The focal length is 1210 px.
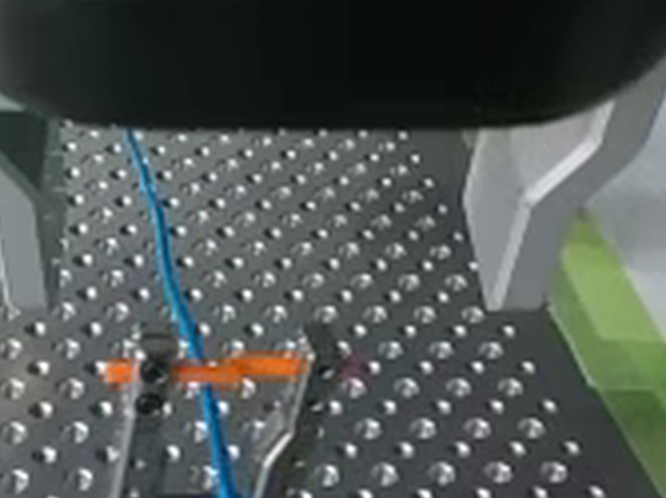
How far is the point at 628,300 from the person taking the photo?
512mm

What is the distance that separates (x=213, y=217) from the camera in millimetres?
498

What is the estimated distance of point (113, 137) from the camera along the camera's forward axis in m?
0.529

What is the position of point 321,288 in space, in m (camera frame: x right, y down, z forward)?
(-0.005, 0.016, 0.475)

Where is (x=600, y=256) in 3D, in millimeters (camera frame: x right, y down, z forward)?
(112, 3, 533)

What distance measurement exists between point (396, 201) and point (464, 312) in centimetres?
7.4

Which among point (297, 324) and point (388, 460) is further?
point (297, 324)

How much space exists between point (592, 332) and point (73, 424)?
211 millimetres

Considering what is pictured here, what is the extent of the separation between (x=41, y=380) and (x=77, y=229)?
0.090 m

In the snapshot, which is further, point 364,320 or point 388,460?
point 364,320

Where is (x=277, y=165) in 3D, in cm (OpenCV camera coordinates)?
(-2.5, -3.7, 54.0)

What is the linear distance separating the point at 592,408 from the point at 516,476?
2.03 inches

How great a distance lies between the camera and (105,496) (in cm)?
37.0

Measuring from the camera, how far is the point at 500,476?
16.57 inches

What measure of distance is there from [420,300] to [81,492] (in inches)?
6.61

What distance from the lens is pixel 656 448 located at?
44.3cm

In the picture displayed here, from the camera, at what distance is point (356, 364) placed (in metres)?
0.444

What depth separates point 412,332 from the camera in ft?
1.534

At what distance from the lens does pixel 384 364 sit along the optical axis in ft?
1.466

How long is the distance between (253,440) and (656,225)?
0.251 meters
